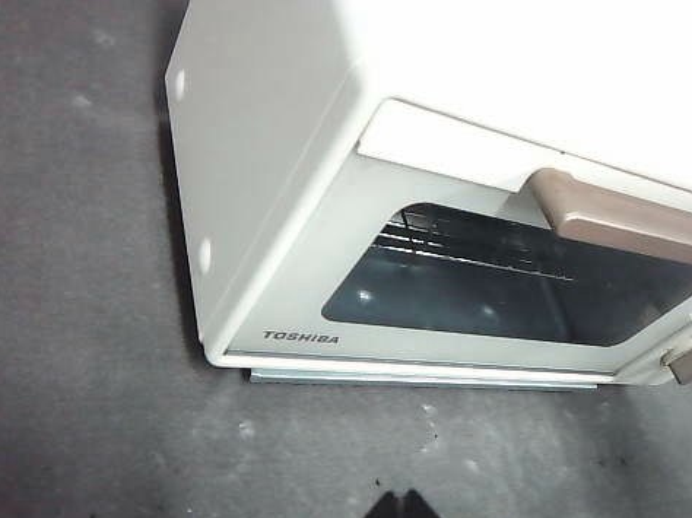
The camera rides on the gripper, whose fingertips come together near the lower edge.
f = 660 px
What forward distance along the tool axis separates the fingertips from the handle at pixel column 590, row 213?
5.8 in
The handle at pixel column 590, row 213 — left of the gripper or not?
no
